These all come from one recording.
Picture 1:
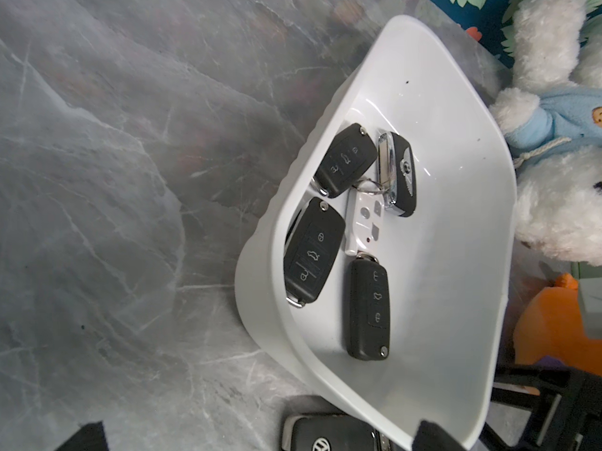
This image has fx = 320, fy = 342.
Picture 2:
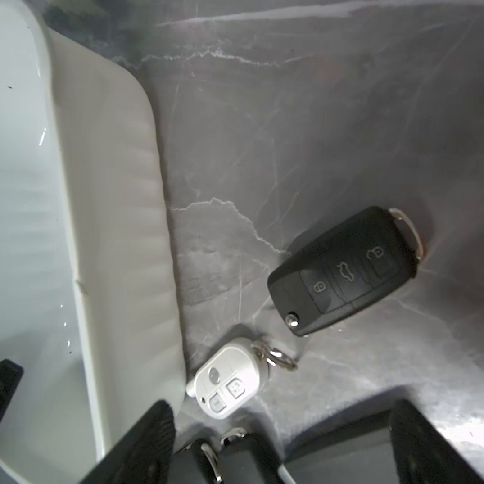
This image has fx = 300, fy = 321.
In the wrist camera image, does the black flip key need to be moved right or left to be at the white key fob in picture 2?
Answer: Left
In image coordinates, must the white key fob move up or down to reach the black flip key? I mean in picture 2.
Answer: Up
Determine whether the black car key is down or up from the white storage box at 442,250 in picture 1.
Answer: Up
